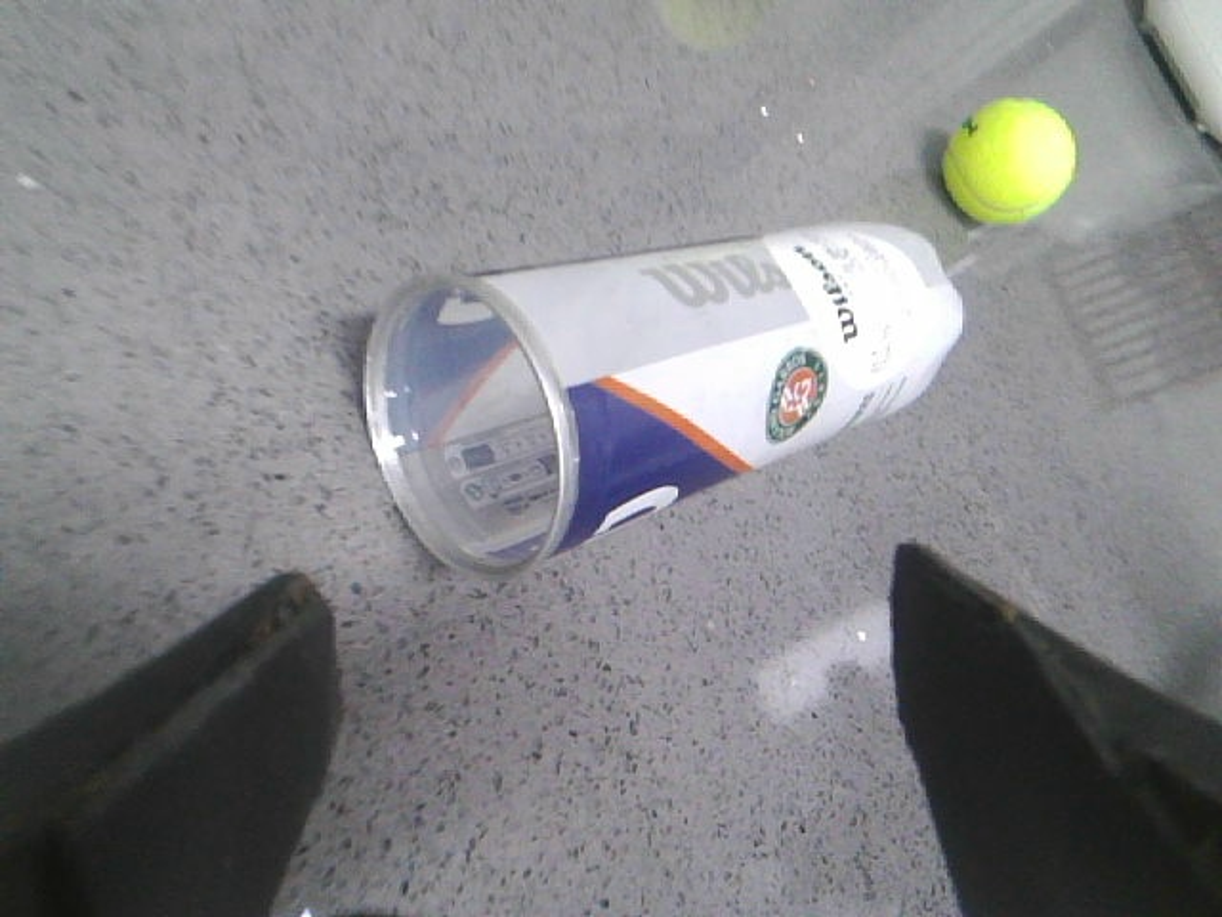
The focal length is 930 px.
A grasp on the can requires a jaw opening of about 6.6 centimeters.
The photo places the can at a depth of 20.1 centimeters.
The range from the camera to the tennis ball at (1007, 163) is 48.9 centimeters.
